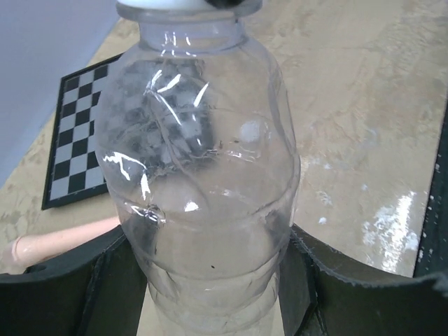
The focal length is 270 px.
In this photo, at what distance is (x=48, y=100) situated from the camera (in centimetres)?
60.9

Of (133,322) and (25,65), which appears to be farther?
(25,65)

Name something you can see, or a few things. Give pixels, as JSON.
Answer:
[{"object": "small clear bottle", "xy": [203, 182]}]

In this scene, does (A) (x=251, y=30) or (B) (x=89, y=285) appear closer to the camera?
(B) (x=89, y=285)

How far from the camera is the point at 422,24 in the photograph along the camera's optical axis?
432 millimetres

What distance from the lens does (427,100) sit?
37.8 centimetres

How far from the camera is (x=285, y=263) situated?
0.11m

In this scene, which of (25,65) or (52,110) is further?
(52,110)

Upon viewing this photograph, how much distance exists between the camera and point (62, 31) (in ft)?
1.97

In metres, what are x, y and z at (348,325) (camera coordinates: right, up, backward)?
(0.026, -0.033, -0.058)

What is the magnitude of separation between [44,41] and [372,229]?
71.1cm

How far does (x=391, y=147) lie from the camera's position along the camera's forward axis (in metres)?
0.36

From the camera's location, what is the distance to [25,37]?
54.5 centimetres

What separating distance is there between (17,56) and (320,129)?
1.968 feet

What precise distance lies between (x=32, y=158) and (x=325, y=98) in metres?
0.57

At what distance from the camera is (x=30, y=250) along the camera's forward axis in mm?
408

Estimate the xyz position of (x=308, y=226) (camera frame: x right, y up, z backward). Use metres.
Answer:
(0.103, -0.073, -0.352)

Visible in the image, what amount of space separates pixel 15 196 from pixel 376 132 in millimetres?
641
